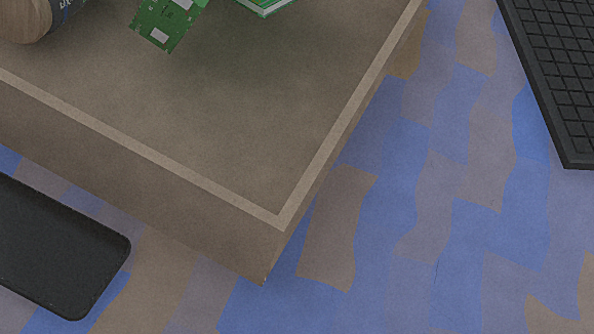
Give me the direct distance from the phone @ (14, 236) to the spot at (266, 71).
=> approximately 26.2 cm
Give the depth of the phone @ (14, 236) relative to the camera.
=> approximately 53.2 cm
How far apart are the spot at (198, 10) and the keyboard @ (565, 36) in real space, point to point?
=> approximately 42.5 cm
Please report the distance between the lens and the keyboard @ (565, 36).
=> approximately 79.6 cm
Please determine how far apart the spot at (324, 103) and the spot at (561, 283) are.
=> approximately 24.5 cm
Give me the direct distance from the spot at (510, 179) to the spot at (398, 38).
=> approximately 16.1 cm
